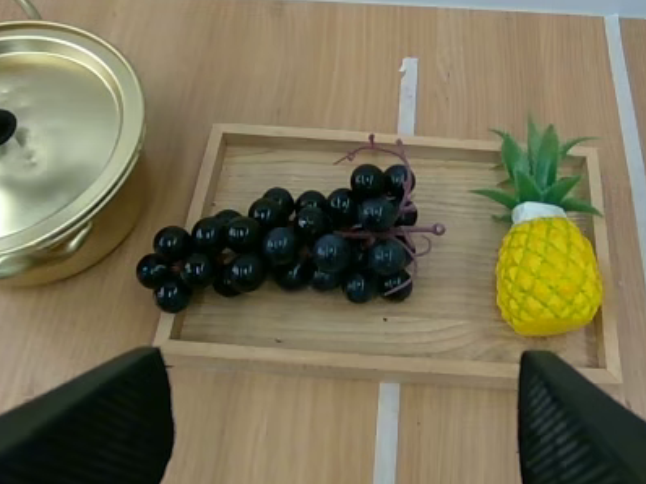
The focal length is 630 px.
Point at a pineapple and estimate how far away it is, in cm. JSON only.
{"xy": [549, 281], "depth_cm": 33.1}
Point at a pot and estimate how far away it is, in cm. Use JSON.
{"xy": [18, 184], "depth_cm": 34.2}
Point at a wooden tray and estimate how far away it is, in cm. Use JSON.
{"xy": [448, 335], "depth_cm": 37.4}
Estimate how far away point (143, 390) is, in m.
0.106
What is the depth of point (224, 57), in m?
0.488
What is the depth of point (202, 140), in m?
0.449
